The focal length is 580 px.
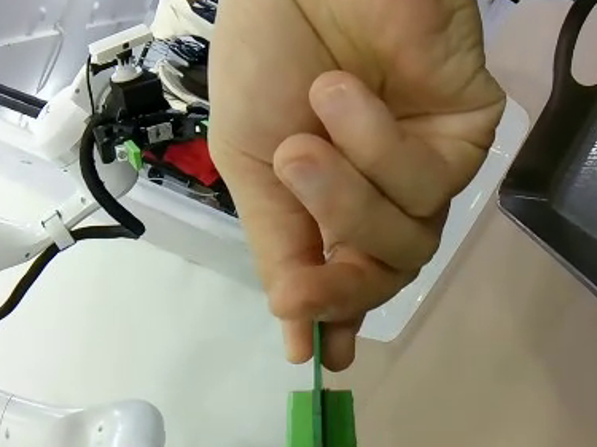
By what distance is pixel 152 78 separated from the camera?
684 millimetres

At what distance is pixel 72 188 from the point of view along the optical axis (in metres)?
1.79

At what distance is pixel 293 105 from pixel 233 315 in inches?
70.53

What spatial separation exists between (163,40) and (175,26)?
108 millimetres

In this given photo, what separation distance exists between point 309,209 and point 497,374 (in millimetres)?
322

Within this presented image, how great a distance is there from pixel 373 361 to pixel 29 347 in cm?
161.9

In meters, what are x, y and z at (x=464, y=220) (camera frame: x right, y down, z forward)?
(0.165, -0.004, 0.560)

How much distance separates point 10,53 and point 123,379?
7.488ft

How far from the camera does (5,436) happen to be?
72.2 cm

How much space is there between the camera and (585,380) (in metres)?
0.33

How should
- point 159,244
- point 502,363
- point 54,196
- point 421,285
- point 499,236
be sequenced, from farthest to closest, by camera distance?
point 159,244
point 54,196
point 421,285
point 499,236
point 502,363

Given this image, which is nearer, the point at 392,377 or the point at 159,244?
the point at 392,377

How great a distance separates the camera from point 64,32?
377.4 centimetres

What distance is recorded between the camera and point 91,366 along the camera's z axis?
1891mm

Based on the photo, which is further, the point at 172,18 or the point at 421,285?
the point at 172,18

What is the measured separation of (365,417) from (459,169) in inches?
19.51

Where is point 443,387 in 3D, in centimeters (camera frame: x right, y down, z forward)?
(13.0, 14.6, 49.0)

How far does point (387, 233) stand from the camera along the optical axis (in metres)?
0.17

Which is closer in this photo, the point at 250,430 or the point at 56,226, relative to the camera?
the point at 56,226

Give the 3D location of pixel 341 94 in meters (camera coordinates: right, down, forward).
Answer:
(0.012, -0.036, 0.158)

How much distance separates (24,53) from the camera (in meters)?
3.31

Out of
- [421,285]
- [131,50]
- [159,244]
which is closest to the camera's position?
[421,285]

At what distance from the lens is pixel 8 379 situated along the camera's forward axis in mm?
1892
